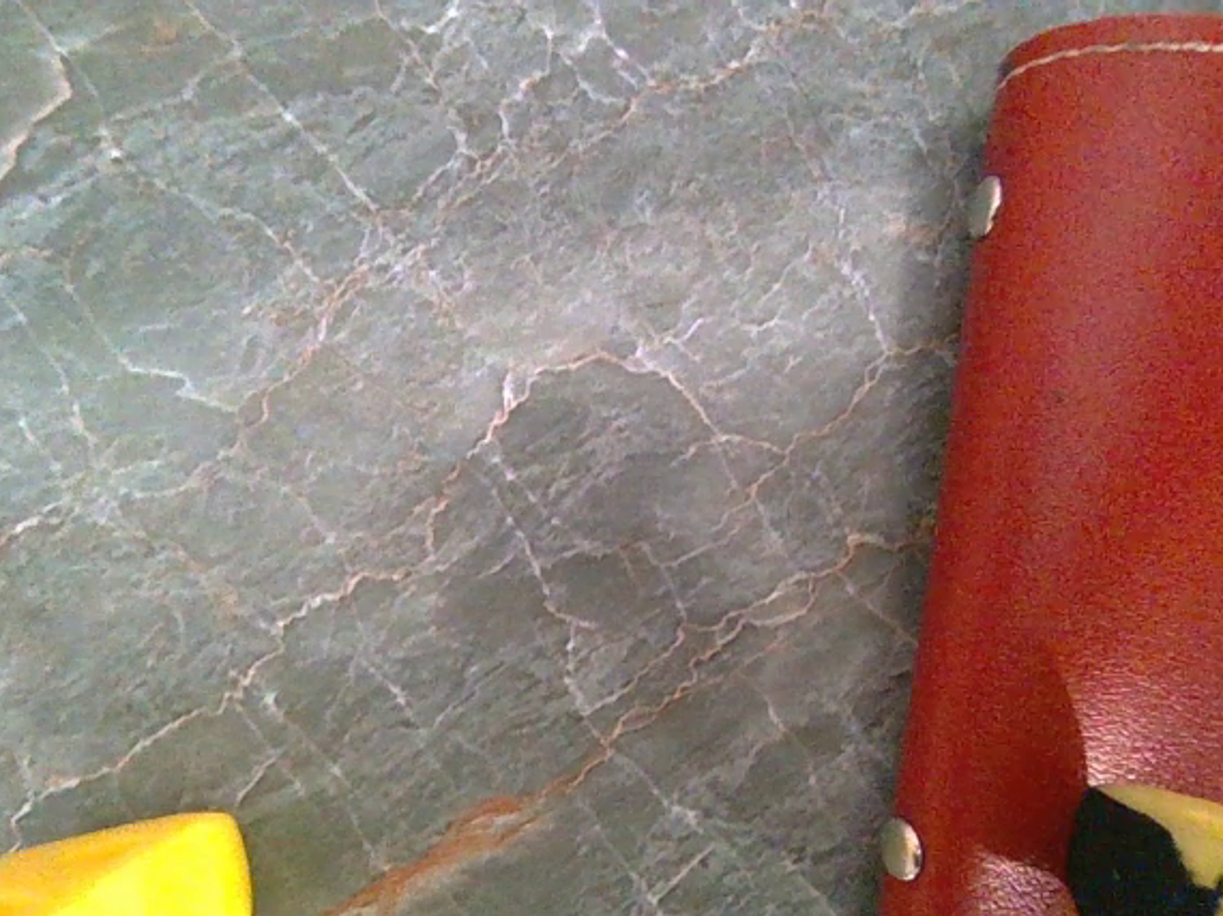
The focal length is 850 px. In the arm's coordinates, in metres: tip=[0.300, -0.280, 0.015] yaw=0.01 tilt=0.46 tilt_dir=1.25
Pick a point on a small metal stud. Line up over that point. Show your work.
Small metal stud: pixel (900, 837)
Going straight down, the gripper lands at: (646, 809)
Error right in the image ~ 0.027 m
Error up in the image ~ -0.002 m
Image right, in the arm's axes = (cos(yaw), sin(yaw)) = (cos(0.01), sin(0.01)) = (1.000, 0.010)
Image up, in the arm's axes = (-sin(yaw), cos(yaw)) = (-0.010, 1.000)
Move = error right * image right + error up * image up = 0.027 * (1.000, 0.010) + (-0.002) * (-0.010, 1.000) = (0.027, -0.002) m
Goal = tip + move = (0.300, -0.280) + (0.027, -0.002) = (0.327, -0.282) m
Length of the move = sqrt(0.027**2 + (-0.002)**2) = 0.027 m
Lined up to begin with (within 0.02 m)? 0.027 >= 0.02, so no
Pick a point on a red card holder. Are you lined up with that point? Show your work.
Red card holder: pixel (1133, 621)
Going straight down, the gripper lands at: (646, 809)
Error right in the image ~ 0.050 m
Error up in the image ~ 0.022 m
Image right, in the arm's axes = (cos(yaw), sin(yaw)) = (cos(0.01), sin(0.01)) = (1.000, 0.010)
Image up, in the arm's axes = (-sin(yaw), cos(yaw)) = (-0.010, 1.000)
Move = error right * image right + error up * image up = 0.050 * (1.000, 0.010) + 0.022 * (-0.010, 1.000) = (0.050, 0.022) m
Goal = tip + move = (0.300, -0.280) + (0.050, 0.022) = (0.350, -0.258) m
Length of the move = sqrt(0.050**2 + 0.022**2) = 0.055 m
Lined up (within 0.02 m)? 0.055 >= 0.02, so no
